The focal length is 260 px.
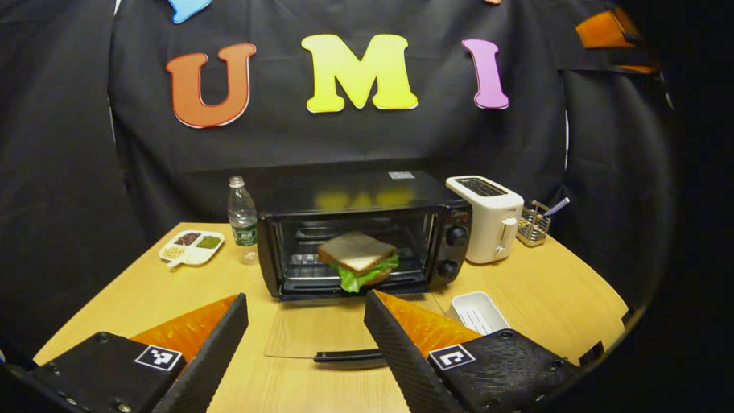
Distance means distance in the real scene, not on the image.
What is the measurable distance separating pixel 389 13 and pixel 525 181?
81.9 cm

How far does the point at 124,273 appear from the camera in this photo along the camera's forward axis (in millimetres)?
368

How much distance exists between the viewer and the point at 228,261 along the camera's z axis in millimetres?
494

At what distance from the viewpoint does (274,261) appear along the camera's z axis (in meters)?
0.363

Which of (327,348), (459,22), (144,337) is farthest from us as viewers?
(459,22)

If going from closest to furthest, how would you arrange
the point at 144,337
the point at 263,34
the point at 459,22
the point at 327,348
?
the point at 144,337
the point at 327,348
the point at 263,34
the point at 459,22

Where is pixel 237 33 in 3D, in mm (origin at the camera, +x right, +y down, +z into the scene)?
(-360, -598, 533)

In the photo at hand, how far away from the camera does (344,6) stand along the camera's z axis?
22.49 inches

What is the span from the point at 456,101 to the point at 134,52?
43.23 inches

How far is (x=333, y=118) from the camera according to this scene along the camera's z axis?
2.230ft

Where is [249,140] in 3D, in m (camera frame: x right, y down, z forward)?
(-0.329, -0.213, 0.649)

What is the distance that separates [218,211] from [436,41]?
0.950m

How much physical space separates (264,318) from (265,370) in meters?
0.114

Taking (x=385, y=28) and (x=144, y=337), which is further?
(x=385, y=28)

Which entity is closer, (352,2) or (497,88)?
(352,2)

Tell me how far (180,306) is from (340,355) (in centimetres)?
30.2

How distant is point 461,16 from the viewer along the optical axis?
2.013 ft

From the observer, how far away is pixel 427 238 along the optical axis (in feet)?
1.311

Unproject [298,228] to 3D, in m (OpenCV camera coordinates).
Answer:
(-0.145, 0.055, 0.538)

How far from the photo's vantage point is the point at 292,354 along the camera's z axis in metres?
0.298

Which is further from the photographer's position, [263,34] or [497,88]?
[497,88]

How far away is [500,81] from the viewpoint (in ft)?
2.312

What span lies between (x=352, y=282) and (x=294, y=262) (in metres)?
0.129
